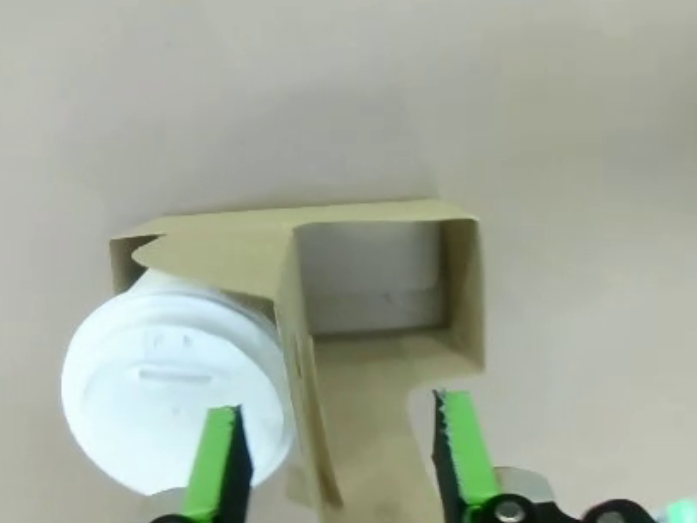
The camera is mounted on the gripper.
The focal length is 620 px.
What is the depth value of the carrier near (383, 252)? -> 15.1 inches
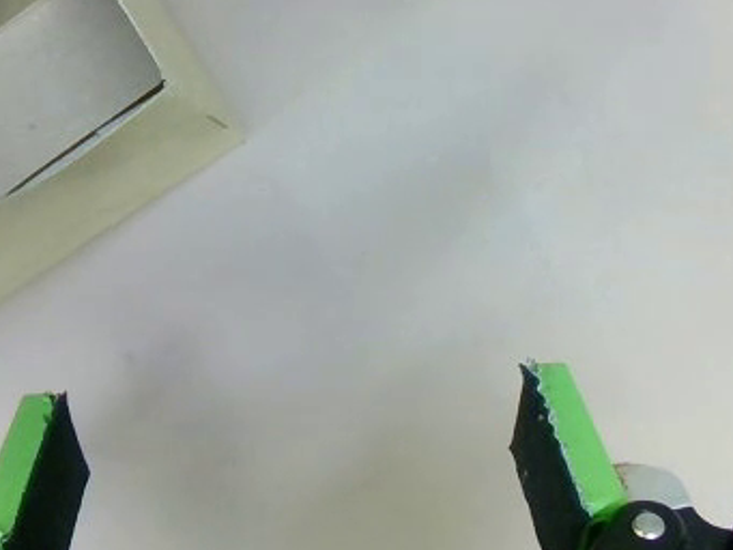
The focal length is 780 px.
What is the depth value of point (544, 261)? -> 9.4 inches
